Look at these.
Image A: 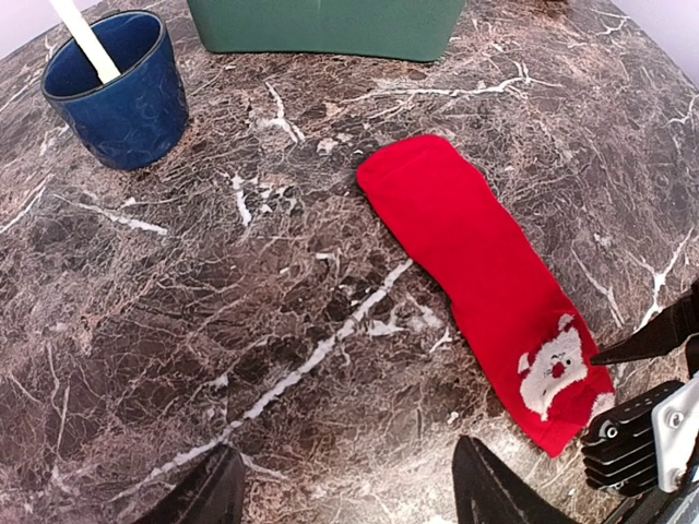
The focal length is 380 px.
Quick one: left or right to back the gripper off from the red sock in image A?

left

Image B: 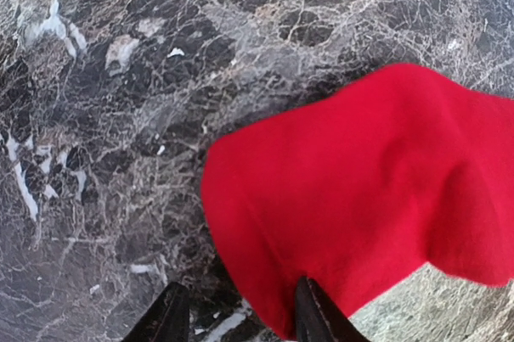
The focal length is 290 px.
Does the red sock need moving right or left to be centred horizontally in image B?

left

